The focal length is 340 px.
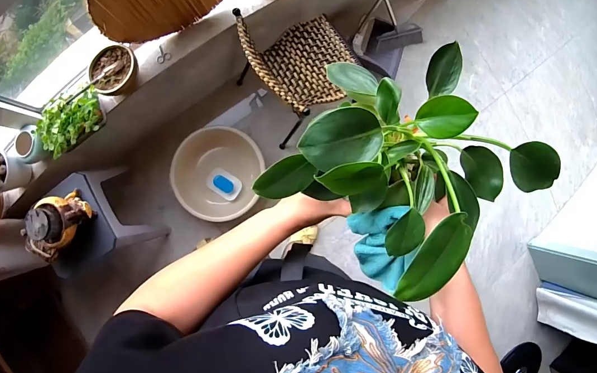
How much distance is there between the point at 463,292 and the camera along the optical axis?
349 mm

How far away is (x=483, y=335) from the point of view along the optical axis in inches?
13.76

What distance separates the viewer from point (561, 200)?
161.8 centimetres

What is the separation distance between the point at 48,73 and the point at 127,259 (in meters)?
0.907

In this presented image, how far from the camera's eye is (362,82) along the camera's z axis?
384 mm

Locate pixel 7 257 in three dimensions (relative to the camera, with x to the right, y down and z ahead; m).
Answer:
(-0.932, 0.220, 0.787)

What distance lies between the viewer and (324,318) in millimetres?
254

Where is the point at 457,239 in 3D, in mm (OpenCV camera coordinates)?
(142, 45, 280)

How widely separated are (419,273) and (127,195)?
4.991 ft

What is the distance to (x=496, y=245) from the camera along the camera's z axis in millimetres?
1533

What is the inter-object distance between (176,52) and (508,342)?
212.7 centimetres

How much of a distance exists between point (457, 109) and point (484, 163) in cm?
10.8

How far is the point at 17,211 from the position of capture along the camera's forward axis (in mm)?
888

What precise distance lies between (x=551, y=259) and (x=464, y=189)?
69.85 inches

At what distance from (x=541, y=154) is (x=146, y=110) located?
3.708 ft

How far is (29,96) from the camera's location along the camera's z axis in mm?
839

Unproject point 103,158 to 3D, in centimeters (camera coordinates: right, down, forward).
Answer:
(-71.6, -10.8, 111.5)

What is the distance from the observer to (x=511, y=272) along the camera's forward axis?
1.526m
